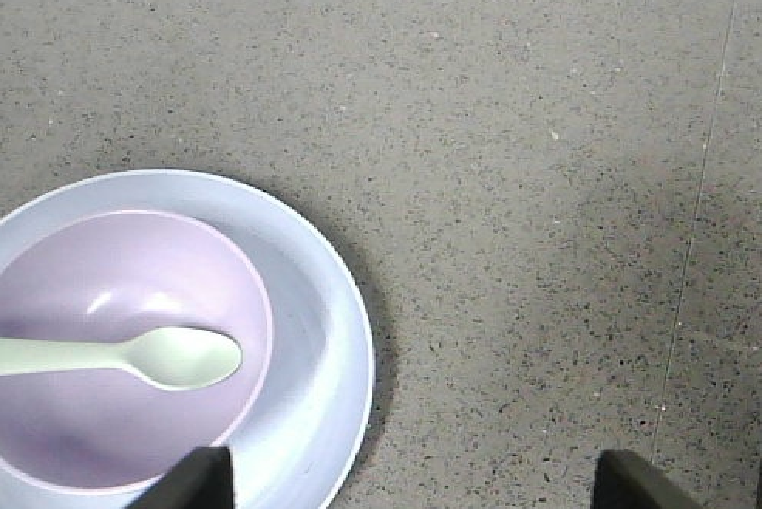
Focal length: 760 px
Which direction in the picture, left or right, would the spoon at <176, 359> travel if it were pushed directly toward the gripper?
right
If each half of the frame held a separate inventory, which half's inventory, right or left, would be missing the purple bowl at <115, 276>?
right
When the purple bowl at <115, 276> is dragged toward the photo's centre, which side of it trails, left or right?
left
